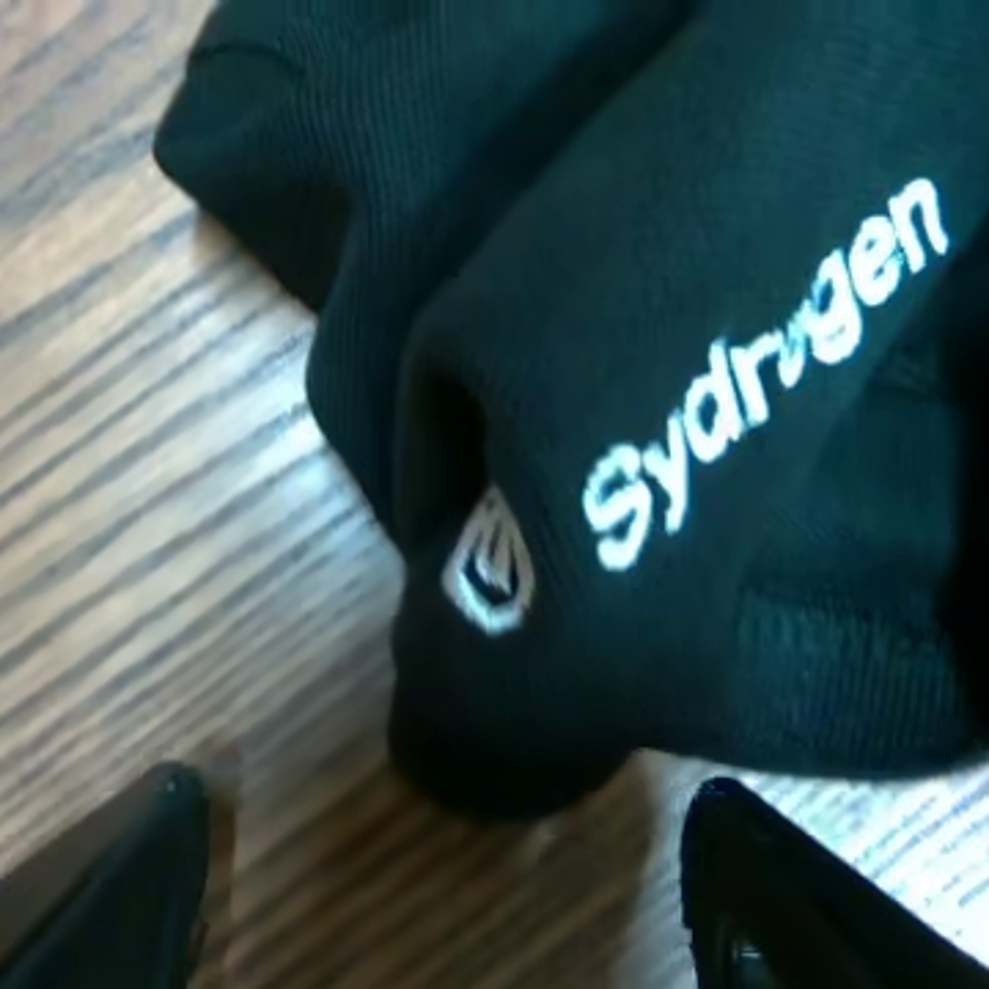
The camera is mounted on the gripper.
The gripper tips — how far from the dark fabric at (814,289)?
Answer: About 63 millimeters.
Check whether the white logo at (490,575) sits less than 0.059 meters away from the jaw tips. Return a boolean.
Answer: True
